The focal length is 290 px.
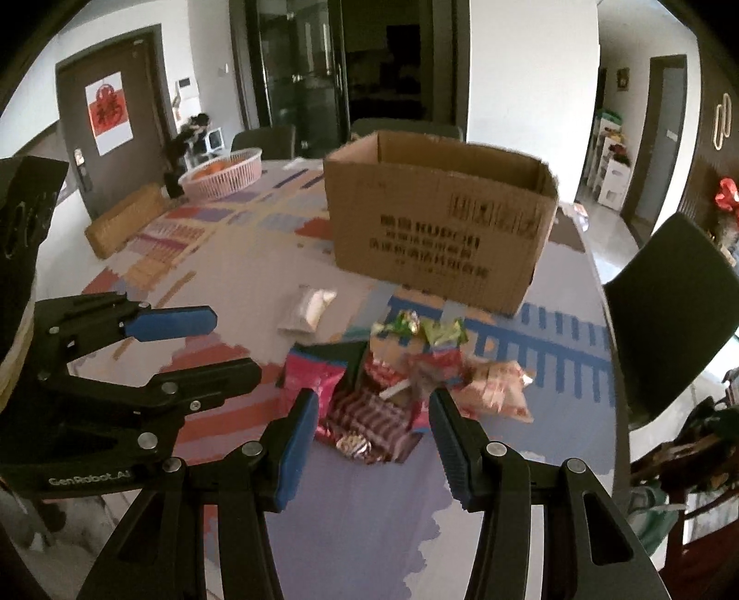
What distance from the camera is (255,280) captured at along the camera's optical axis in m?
0.365

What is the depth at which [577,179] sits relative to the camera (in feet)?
3.270

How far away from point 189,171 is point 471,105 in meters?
1.208

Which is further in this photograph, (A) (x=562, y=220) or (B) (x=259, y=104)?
(B) (x=259, y=104)

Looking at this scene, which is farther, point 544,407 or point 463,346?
point 463,346

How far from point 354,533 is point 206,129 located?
2.487 metres

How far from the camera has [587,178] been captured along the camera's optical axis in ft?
8.919

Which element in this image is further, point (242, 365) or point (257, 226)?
point (257, 226)

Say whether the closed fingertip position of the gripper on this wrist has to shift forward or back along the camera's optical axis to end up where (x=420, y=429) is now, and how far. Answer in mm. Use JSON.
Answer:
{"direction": "forward", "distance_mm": 78}

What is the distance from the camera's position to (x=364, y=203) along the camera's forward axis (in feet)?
0.895

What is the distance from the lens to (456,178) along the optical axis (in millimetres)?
211

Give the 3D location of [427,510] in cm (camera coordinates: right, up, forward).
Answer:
(4.0, -14.3, 17.4)

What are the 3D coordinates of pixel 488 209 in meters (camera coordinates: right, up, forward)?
(0.099, 0.093, 0.218)

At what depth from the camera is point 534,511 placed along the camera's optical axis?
161 millimetres

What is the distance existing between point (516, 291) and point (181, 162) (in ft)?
8.445

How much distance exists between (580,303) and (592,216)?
284.1 centimetres

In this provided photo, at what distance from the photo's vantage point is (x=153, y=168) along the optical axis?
1.590 metres

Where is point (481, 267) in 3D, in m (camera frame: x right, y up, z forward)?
(0.107, 0.050, 0.268)

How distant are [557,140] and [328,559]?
153.7 centimetres

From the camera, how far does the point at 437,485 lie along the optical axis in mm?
187

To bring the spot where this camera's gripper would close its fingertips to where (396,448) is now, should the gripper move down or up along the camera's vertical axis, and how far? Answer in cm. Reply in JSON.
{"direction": "down", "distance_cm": 6.5}

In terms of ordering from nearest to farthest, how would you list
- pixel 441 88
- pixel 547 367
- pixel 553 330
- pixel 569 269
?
pixel 547 367
pixel 553 330
pixel 569 269
pixel 441 88

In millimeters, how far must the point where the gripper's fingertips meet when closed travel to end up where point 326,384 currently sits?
88

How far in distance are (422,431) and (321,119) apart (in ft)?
6.246

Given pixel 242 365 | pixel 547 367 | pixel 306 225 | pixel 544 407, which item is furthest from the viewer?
pixel 306 225

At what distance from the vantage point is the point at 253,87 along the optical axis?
1.387m

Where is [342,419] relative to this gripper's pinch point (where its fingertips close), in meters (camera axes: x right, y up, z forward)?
(-0.027, -0.047, 0.093)
